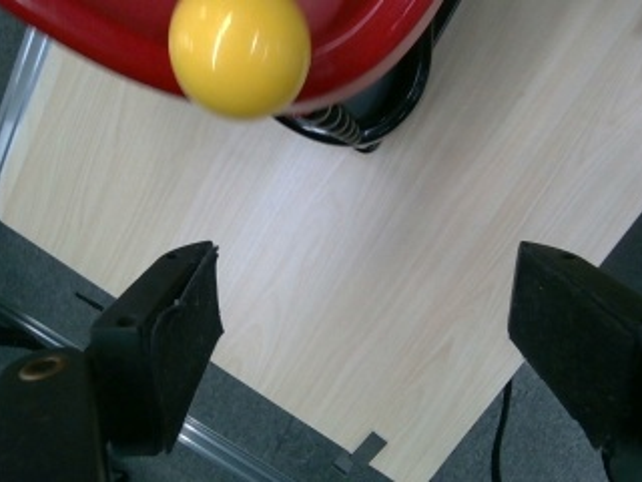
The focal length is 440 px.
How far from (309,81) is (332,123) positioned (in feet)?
0.414

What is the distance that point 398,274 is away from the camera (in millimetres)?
443

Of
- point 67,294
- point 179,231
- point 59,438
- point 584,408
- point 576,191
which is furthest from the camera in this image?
point 67,294

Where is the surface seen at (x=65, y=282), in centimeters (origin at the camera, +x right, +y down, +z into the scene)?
(-70.8, 11.4, 119.9)

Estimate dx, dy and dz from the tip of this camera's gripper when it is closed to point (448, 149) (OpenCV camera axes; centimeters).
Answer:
(11.1, -9.4, 30.0)

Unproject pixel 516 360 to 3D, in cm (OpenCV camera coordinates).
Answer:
(19.8, 12.1, 43.9)

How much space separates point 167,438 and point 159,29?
0.100 metres

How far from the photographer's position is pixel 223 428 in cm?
122.9

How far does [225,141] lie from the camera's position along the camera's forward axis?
17.56 inches

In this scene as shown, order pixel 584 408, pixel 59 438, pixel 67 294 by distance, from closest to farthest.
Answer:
pixel 59 438
pixel 584 408
pixel 67 294

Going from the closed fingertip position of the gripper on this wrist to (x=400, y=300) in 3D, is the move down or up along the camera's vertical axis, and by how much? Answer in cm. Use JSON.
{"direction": "down", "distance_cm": 5.3}

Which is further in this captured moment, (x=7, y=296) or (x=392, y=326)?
(x=7, y=296)

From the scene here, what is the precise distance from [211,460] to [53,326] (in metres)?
0.596

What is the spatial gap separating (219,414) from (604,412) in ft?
4.208

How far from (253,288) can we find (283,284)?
0.111 feet

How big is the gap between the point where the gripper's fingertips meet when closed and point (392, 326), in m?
0.356

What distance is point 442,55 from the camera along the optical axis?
1.313 ft

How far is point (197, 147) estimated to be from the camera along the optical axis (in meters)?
0.452

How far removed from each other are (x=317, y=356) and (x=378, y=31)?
403 millimetres

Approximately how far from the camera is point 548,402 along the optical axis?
3.689 ft

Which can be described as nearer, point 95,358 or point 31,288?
point 95,358

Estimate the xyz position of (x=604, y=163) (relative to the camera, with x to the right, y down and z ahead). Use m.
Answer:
(0.259, -0.071, 0.394)

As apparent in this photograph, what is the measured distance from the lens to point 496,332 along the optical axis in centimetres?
43.8

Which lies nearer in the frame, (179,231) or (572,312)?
(572,312)

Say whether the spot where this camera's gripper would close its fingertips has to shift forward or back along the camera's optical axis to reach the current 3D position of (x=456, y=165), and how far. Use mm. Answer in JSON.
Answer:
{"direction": "forward", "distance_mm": 302}

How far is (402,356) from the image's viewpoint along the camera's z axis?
45.9 centimetres

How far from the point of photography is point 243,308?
1.564 feet
